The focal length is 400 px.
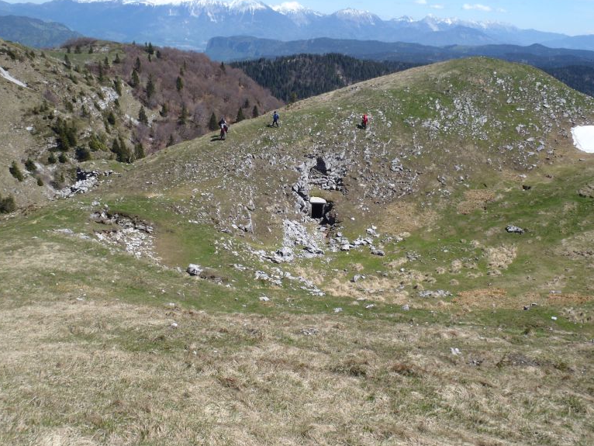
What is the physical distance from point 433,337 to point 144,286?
65.2ft

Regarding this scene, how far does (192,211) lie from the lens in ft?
138

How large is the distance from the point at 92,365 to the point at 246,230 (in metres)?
26.6

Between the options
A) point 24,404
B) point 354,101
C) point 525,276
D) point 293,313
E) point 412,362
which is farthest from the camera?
point 354,101

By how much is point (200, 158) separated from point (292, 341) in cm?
3344

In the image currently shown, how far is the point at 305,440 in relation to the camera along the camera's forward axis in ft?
41.5

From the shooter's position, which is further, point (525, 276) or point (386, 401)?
point (525, 276)

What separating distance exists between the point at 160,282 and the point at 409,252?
2451cm

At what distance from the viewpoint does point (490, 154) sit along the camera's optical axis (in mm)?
52223

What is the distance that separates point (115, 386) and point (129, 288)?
45.6 ft

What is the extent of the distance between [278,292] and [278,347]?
12.2m

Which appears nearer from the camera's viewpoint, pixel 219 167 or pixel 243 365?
pixel 243 365

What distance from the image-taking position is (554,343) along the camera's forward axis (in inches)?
944

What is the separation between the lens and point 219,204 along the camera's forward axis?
43.8 m

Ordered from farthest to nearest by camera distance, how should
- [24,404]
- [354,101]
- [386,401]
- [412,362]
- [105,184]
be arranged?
[354,101] → [105,184] → [412,362] → [386,401] → [24,404]

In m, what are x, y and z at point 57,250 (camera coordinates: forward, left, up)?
(31.08, 18.19, -2.11)

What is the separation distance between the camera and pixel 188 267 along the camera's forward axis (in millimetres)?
34040

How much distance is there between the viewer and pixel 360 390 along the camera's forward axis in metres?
16.7

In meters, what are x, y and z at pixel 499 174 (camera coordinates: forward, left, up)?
(49.99, -26.15, 6.31)

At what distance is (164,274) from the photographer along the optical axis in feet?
104

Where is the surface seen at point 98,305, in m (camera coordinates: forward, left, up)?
(24.23, 11.78, -4.94)

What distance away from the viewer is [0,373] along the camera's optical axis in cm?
1522

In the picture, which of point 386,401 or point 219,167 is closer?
point 386,401
